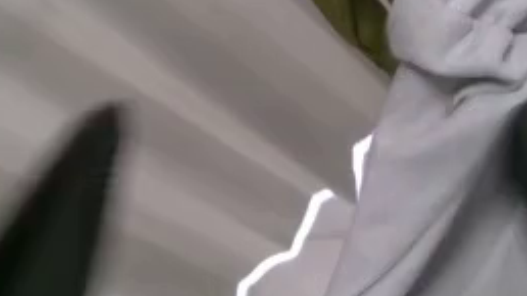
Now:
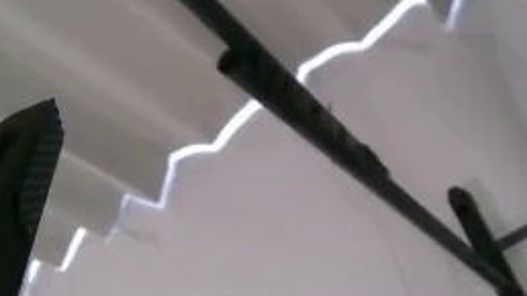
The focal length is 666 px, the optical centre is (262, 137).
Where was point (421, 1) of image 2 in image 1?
[328, 194]
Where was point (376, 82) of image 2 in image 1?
[310, 280]
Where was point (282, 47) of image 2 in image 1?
[213, 270]
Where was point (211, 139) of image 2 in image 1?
out of view
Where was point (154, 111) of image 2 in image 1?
out of view
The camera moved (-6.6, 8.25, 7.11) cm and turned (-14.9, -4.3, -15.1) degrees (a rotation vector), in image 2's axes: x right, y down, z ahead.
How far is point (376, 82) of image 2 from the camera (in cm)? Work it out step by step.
Match in image 1: (310, 280)
Lens distortion: small
Corrected for the turn = (310, 280) rotated by (14.9, 4.3, 15.1) degrees = (343, 121)
Shift in y = 121 − 82 = 39 px
Pixels from centre = 121 − 137 = -16 px
Depth = (focal length × move down − pixels from centre × move ahead) ÷ shift = (666 × 8.25 − (-16) × 7.11) ÷ 39 = (5494.5 − (-113.76)) ÷ 39 = 5608.26 ÷ 39 = 143.8 cm
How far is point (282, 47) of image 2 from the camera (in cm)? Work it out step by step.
Match in image 1: (213, 270)
Lens distortion: small
Corrected for the turn = (213, 270) rotated by (14.9, 4.3, 15.1) degrees = (253, 86)
Shift in y = 86 − 47 = 39 px
Pixels from centre = 86 − 137 = -51 px
Depth = (focal length × move down − pixels from centre × move ahead) ÷ shift = (666 × 8.25 − (-51) × 7.11) ÷ 39 = (5494.5 − (-362.61)) ÷ 39 = 5857.11 ÷ 39 = 150.2 cm
